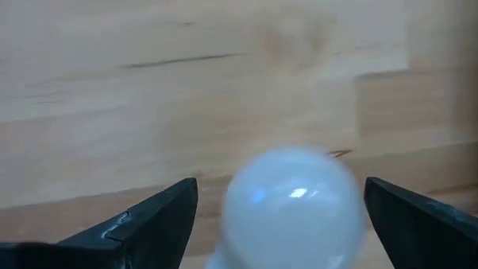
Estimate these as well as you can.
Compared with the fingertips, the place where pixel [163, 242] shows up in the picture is lower.
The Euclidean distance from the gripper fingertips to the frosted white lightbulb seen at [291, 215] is 1 inch.
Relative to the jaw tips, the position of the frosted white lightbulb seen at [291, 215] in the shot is lower.
